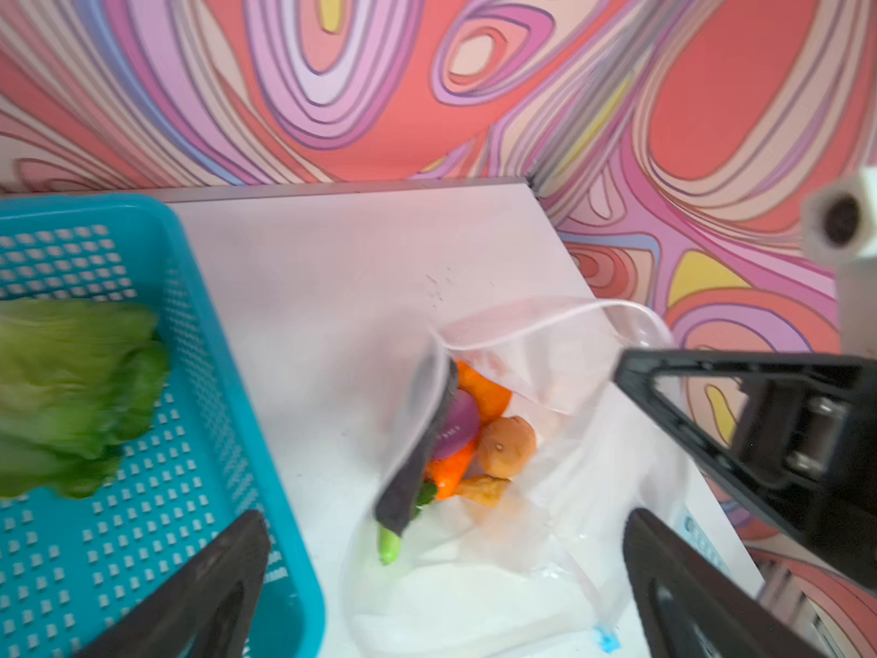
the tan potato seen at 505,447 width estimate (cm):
5.8
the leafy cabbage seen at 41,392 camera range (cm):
23.3
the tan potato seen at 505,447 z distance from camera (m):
0.374
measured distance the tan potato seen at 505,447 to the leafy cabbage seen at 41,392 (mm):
356
